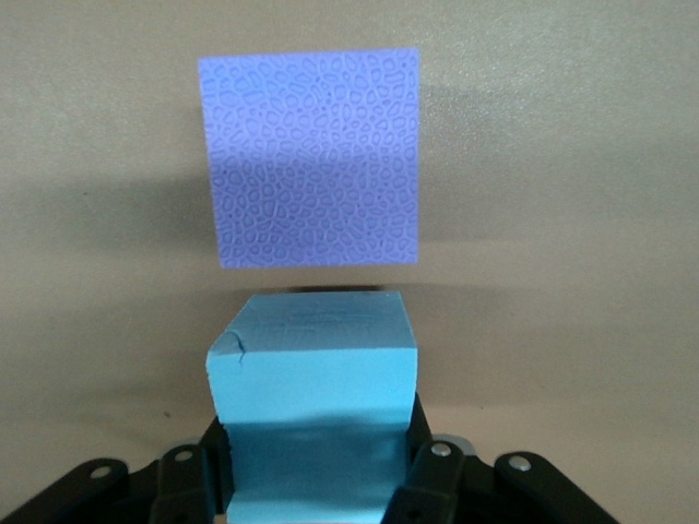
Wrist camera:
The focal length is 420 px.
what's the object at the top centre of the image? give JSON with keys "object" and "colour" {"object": "square-faced block with a pebbled texture", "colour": "purple"}
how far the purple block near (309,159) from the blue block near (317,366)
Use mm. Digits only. 60
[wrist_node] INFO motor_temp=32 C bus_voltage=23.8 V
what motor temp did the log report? The log reported a motor temp of 32 C.
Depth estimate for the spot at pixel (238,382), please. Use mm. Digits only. 125
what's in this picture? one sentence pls A black gripper has a light blue block between its fingers, with a purple block with a pebbled texture just beyond it on a plain beige surface.
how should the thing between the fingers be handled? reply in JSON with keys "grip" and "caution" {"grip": "light, even squeeze on the two opposite sides", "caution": "there's a crack near its top left corner, so avoid pressing there"}
